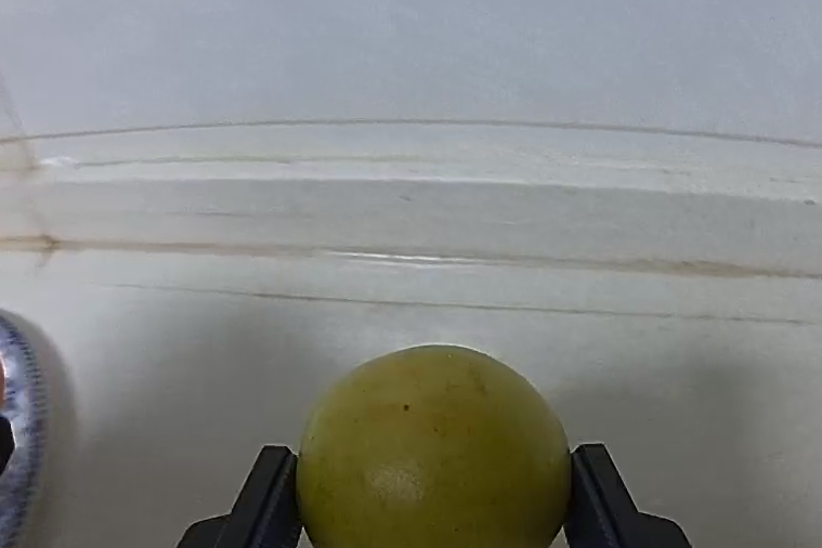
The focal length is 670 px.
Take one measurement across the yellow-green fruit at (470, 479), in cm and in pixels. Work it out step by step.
Actual size ≈ 4.5 cm
Edge pixels: (297, 479), (569, 479)
Apparent size = 569 - 297 = 272 px
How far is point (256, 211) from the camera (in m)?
0.300
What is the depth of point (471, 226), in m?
0.288
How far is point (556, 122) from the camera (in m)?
0.264
